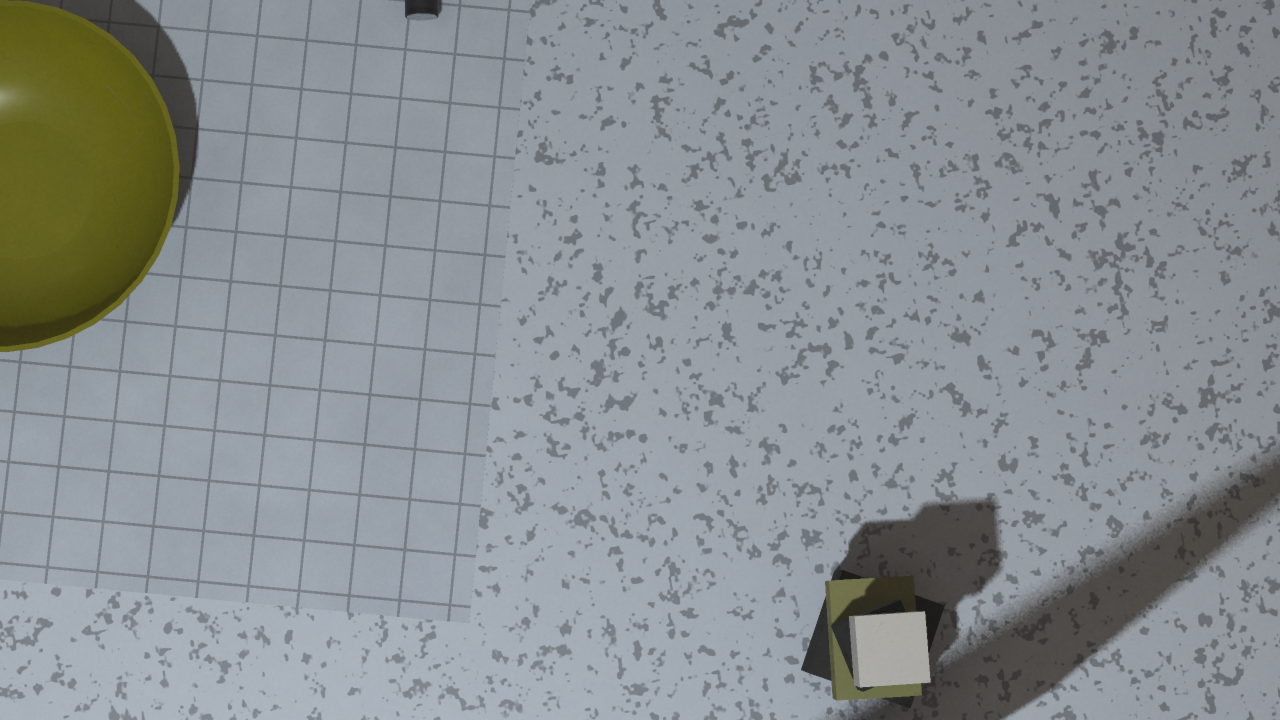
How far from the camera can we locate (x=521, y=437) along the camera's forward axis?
143.3 cm

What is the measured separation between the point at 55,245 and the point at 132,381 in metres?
0.09

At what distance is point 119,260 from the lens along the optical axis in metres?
1.42

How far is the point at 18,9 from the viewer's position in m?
1.40

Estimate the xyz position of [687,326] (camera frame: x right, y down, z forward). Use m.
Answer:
(0.026, -0.018, 1.439)

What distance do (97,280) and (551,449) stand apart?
0.26m

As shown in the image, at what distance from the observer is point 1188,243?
4.737 ft

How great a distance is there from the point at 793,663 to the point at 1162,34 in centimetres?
40.0

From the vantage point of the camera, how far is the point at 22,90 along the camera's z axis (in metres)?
1.44

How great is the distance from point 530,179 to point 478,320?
0.271 ft

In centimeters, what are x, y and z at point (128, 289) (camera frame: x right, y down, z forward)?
(-26.8, -3.7, 138.4)

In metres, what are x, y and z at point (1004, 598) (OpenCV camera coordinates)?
(0.197, 0.129, 1.426)

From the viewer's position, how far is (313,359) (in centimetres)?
143.6

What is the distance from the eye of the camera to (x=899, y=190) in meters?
1.45

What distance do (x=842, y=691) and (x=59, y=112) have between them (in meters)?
0.53

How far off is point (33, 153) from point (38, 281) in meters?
0.07

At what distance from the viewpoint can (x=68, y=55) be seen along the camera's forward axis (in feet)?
4.68

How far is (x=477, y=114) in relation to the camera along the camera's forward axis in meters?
1.45
